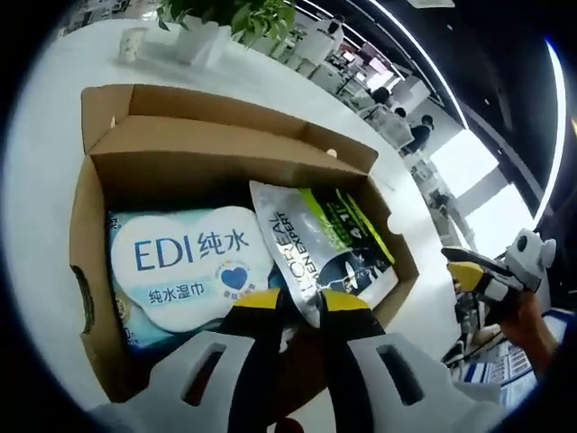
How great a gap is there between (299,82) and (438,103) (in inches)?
261.10

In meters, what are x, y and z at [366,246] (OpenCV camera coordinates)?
(0.074, 0.040, 0.191)

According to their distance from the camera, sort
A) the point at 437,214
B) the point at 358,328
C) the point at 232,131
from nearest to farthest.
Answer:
the point at 358,328
the point at 232,131
the point at 437,214

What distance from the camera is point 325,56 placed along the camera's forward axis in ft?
6.521

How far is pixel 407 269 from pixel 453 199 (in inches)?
201.63

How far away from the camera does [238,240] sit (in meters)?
0.117

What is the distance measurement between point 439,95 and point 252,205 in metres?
6.845

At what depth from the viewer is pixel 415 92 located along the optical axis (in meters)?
4.333

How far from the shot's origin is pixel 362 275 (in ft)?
0.534

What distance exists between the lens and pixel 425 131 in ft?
8.504

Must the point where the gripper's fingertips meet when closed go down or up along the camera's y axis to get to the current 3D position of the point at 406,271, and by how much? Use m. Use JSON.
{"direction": "down", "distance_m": 0.028}

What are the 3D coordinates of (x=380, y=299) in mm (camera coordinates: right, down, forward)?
(84, 92, 164)

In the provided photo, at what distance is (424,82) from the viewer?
158.54 inches

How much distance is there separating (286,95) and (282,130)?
0.277 meters

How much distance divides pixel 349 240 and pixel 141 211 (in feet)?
0.581

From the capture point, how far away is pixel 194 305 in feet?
0.271

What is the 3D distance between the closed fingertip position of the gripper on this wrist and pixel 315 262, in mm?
24

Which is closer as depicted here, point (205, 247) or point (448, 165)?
point (205, 247)

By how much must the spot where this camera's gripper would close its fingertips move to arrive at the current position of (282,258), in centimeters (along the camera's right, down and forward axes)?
(-0.7, -1.7, 0.3)

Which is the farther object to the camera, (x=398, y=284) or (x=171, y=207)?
(x=398, y=284)

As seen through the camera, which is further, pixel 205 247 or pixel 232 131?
pixel 232 131

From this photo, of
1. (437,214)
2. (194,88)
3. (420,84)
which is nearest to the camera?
(194,88)

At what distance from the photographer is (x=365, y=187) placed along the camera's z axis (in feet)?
0.809

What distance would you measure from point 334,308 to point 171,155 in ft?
0.411

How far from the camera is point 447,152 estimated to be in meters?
4.014

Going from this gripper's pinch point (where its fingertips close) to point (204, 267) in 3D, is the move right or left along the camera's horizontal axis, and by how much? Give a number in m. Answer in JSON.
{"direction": "left", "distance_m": 0.050}

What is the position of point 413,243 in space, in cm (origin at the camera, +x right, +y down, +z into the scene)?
(33.1, 9.7, 46.5)
